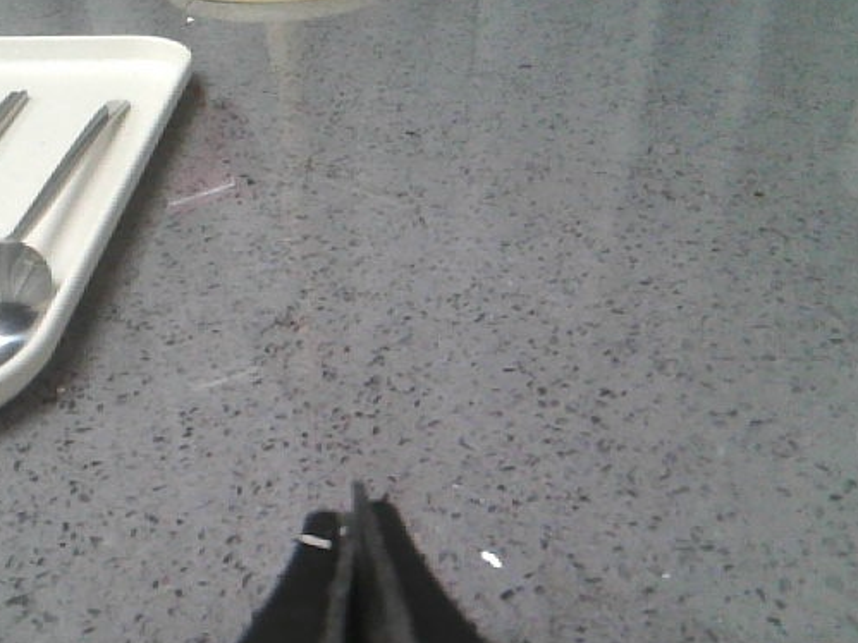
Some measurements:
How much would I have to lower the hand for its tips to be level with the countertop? Approximately 4.0 cm
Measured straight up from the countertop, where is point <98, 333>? Approximately 0.0 cm
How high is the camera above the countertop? Approximately 13.6 cm
